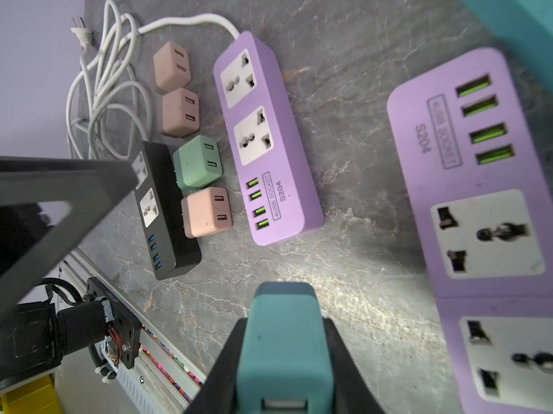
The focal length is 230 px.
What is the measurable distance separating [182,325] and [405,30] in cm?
34.4

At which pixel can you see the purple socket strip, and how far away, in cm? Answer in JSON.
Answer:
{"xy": [500, 233], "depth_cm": 9.8}

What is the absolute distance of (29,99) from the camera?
20.39 inches

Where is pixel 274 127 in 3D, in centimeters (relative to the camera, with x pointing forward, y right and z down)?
(16.7, -0.1, -5.5)

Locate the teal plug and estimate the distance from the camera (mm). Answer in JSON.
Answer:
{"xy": [284, 323], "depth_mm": 77}

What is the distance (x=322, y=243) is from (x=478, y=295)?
95mm

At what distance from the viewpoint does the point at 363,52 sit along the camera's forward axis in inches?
6.26

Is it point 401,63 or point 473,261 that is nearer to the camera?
point 473,261

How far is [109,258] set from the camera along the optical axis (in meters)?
0.42

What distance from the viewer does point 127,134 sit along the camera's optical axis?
38.2cm

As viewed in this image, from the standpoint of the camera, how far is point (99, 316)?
1.241ft

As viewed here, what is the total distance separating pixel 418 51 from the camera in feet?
0.46

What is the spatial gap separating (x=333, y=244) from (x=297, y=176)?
5.5cm

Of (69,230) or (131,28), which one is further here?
(131,28)

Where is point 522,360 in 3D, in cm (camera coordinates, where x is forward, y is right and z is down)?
(9.5, 10.2, 5.9)

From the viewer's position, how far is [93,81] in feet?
1.53

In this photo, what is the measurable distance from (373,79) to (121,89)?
1.232ft

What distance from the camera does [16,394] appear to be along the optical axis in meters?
0.58

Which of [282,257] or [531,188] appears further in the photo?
[282,257]
